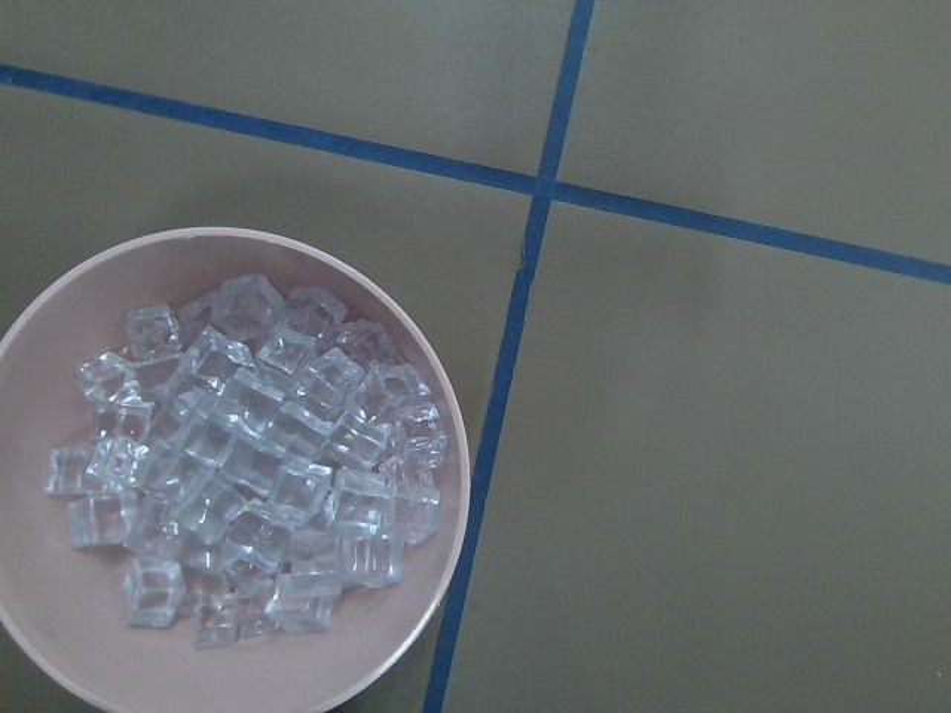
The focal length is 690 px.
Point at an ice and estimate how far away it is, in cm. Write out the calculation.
Location: (153, 590)
Opposite edges: (153, 559), (153, 626)
Span in pixels = 626 - 559 = 67 px
Real span ≈ 3.0 cm
Distance = focal length × real span / span in pixels = 690 × 3.0 / 67 = 30.9 cm
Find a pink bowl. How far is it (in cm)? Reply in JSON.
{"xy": [61, 597], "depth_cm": 29.8}
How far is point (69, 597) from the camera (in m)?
0.30
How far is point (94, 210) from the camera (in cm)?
36.6
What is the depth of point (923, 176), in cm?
36.9
